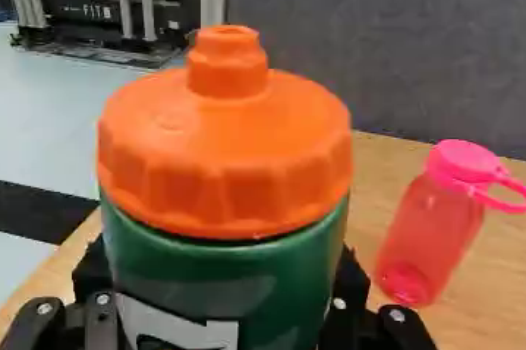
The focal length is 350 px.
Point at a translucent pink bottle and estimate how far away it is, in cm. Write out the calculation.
Position in the image: (424, 233)
Endpoints: (376, 283), (498, 161)
Apparent size = √((498 - 376)² + (283 - 161)²) = 173 px
Physical size ≈ 17.4 cm
Depth = focal length · physical size / apparent size = 350 · 17.4 / 173 = 35.2 cm
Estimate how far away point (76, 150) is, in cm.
189.8
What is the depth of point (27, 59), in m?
3.09
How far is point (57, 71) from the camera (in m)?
2.85
